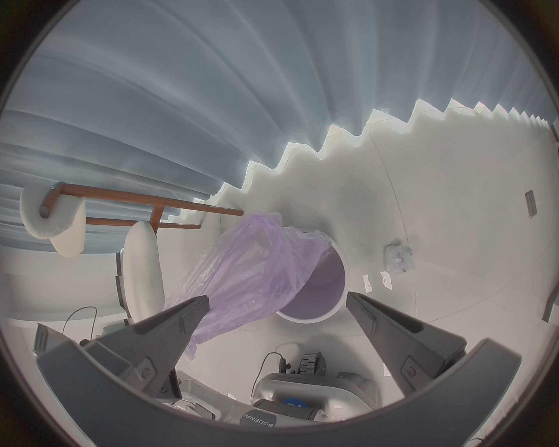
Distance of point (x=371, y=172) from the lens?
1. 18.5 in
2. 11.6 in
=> 1.
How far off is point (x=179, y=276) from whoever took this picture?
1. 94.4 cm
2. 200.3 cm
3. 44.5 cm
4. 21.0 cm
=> 1.
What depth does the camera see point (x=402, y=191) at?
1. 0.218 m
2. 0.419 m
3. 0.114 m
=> 2.
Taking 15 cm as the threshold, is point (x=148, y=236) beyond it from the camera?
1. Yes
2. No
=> 1.
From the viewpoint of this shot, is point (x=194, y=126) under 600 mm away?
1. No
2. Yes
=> 2.
